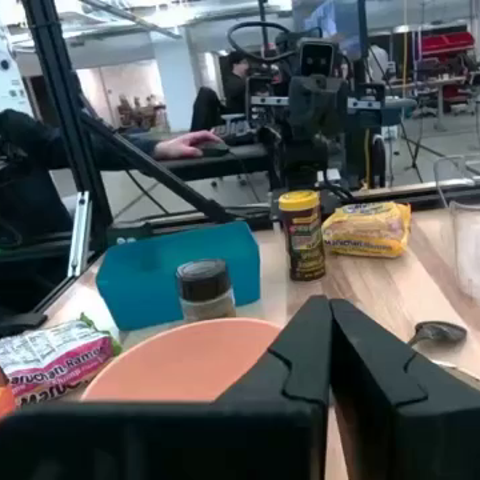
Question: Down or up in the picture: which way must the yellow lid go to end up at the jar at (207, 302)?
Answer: Down.

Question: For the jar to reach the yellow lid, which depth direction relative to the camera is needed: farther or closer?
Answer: Farther.

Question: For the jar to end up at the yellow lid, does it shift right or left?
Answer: Right.

